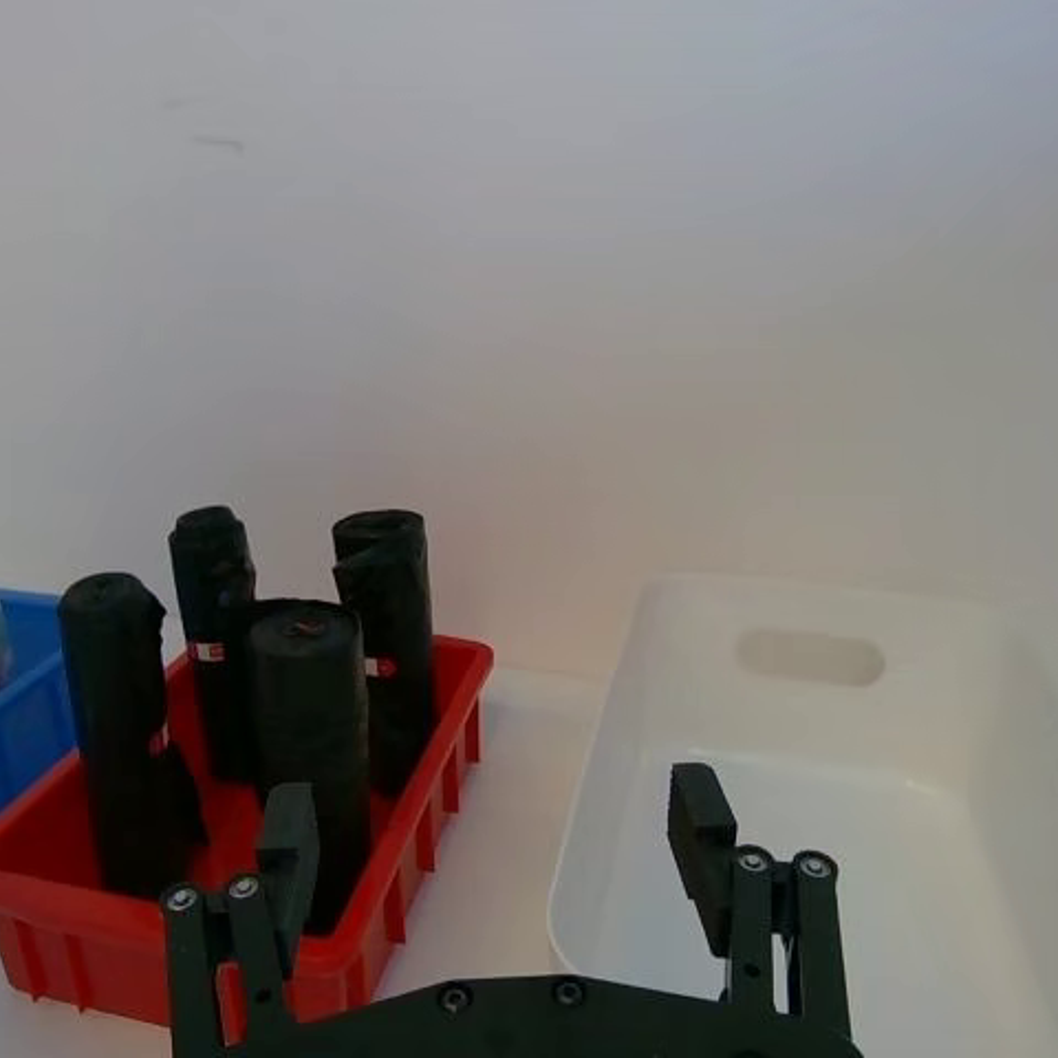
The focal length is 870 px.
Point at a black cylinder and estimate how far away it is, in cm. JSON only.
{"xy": [146, 810], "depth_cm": 39.6}
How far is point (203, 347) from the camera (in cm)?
60.1
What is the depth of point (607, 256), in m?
0.504
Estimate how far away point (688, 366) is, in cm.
51.4
